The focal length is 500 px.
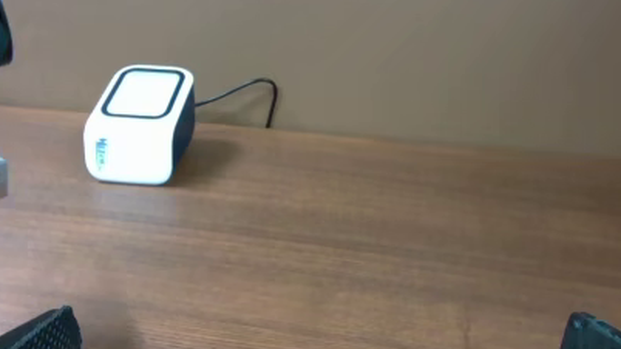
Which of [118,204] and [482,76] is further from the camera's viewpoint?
[482,76]

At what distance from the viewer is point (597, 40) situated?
536 mm

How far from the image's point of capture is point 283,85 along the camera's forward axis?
2.022ft

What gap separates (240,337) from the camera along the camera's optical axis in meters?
0.34

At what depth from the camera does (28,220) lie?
17.54 inches

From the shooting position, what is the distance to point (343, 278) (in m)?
0.39

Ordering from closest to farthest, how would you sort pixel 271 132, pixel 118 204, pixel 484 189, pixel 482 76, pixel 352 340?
pixel 352 340 < pixel 118 204 < pixel 484 189 < pixel 482 76 < pixel 271 132

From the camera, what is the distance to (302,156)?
568 mm

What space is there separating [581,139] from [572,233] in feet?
0.63

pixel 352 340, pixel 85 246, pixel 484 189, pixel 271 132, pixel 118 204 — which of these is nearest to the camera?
pixel 352 340

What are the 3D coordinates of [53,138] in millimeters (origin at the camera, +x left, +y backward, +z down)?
(303, -592, -43)

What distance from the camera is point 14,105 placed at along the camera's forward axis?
2.259 feet

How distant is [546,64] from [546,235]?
21.8 cm

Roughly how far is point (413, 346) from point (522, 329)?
81 millimetres

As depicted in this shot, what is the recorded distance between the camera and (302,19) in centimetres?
57.3

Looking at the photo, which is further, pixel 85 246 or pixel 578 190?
pixel 578 190

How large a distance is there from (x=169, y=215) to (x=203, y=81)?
23.0 cm

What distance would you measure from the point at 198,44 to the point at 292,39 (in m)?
0.12

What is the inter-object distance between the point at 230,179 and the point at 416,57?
0.25 m

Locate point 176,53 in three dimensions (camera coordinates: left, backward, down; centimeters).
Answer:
(16.5, -61.7, -15.1)

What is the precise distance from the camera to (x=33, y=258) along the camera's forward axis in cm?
39.9

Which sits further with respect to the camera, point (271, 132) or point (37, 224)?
point (271, 132)

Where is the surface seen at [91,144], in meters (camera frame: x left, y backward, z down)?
(0.212, -0.489, -0.030)
